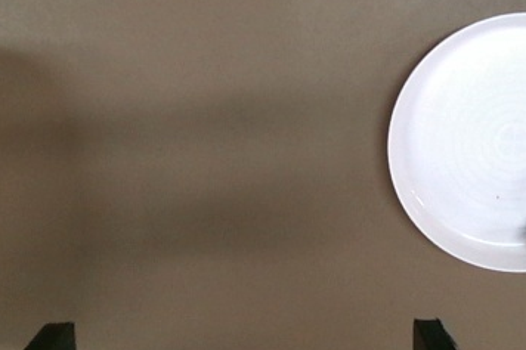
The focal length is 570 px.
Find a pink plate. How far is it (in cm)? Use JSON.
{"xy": [501, 136], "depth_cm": 41.4}
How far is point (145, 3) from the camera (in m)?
0.432
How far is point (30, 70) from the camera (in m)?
0.451
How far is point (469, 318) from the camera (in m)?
0.440
